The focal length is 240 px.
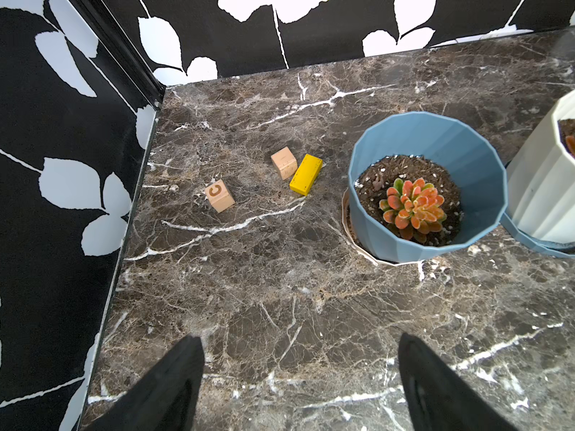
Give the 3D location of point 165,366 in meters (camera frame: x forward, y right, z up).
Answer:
(0.077, -0.037, -0.043)

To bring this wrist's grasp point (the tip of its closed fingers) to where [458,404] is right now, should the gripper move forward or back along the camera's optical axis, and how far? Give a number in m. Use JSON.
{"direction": "back", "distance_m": 0.033}

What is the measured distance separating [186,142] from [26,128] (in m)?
0.20

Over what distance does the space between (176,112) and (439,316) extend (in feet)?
1.76

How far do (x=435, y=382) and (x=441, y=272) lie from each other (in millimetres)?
267

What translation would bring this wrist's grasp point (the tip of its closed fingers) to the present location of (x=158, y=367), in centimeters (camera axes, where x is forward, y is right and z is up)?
(-1.9, -4.5, 0.4)

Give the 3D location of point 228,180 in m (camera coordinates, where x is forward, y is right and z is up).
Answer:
(0.402, -0.097, 0.055)

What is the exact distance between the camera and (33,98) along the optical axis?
32.7 centimetres

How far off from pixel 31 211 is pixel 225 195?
0.23 m

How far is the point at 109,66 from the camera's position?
0.45 metres

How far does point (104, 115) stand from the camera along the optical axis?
0.43 meters

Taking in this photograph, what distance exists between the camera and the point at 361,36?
457mm

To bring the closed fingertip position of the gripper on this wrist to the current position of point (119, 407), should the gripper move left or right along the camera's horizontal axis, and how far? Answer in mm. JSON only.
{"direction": "left", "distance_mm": 46}

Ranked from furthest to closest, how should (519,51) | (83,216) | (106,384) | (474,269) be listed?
(519,51) → (83,216) → (106,384) → (474,269)

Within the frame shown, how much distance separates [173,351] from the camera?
0.08m

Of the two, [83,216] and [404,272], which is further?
[83,216]

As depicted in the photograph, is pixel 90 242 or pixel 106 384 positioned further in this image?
pixel 90 242

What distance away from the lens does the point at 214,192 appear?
0.36m

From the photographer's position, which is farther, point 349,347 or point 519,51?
point 519,51

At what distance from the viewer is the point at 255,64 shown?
50.2 cm

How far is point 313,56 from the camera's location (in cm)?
49.0

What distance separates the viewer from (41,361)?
0.31m

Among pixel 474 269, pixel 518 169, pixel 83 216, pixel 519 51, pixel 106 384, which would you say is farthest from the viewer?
pixel 519 51

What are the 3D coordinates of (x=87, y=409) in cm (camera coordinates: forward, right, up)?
(30.6, -23.7, -21.7)

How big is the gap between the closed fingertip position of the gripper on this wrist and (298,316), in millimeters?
220

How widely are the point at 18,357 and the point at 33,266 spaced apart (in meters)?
0.10

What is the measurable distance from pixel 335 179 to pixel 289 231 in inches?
4.11
